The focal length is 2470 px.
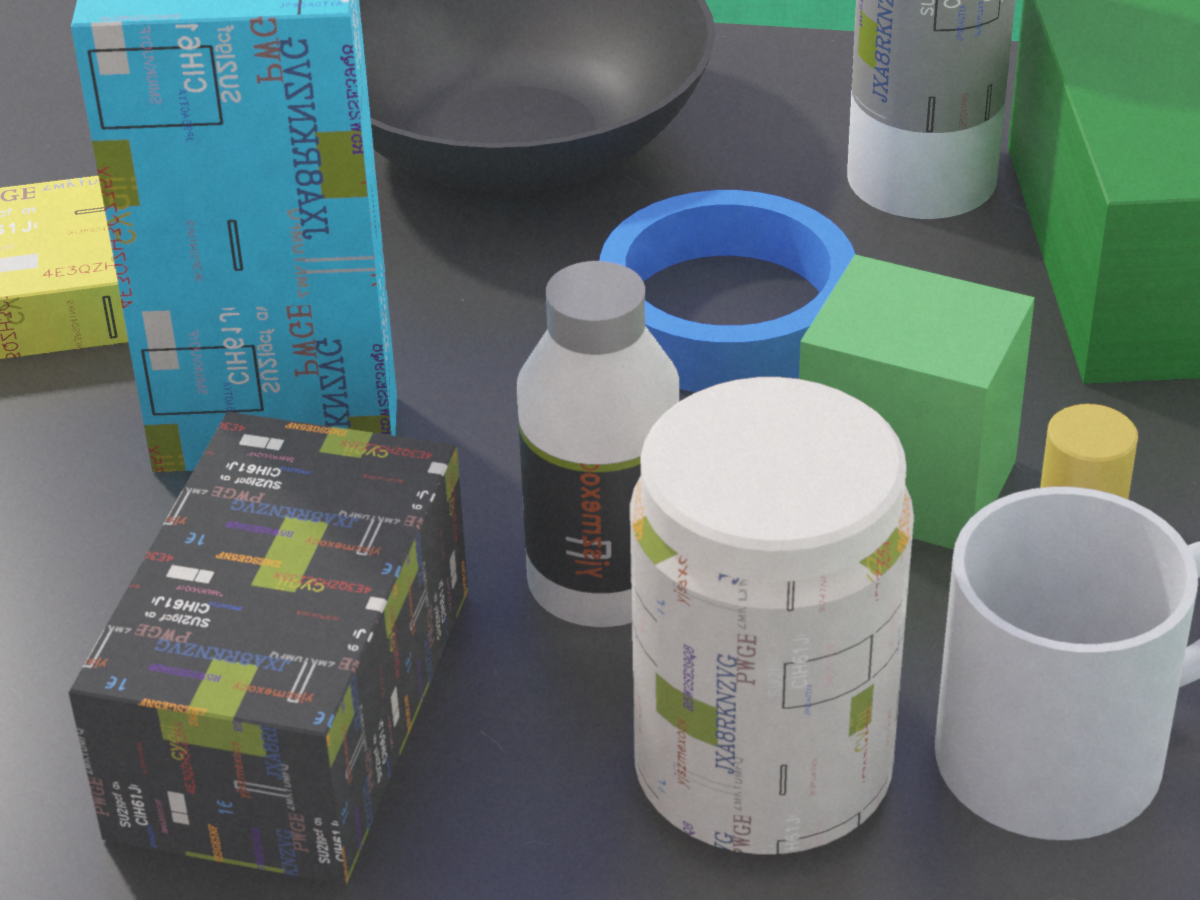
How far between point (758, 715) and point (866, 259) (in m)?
0.208

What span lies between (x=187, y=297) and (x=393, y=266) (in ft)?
0.499

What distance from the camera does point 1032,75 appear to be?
0.952 m

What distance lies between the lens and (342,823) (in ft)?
2.324

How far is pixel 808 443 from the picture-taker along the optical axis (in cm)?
67.6

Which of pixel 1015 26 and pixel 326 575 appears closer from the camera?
pixel 326 575

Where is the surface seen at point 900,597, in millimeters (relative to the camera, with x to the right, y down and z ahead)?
(83, 41, 684)

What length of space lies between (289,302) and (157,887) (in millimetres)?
203

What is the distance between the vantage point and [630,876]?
0.723m

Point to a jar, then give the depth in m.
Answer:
(768, 613), 0.657 m

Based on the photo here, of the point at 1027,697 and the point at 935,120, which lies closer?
the point at 1027,697

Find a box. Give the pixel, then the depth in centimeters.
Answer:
(275, 647), 70.7 centimeters

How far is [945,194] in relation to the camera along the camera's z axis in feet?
3.167

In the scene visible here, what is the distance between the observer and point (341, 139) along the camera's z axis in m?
0.778

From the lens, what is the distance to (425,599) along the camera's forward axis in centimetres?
76.3

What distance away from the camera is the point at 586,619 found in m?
0.801

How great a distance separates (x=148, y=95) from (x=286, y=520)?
0.458 ft

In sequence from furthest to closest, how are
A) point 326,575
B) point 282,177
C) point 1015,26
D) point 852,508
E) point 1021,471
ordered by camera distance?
point 1015,26
point 1021,471
point 282,177
point 326,575
point 852,508

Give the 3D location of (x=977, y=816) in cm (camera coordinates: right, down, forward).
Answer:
(11.3, 10.9, 73.7)
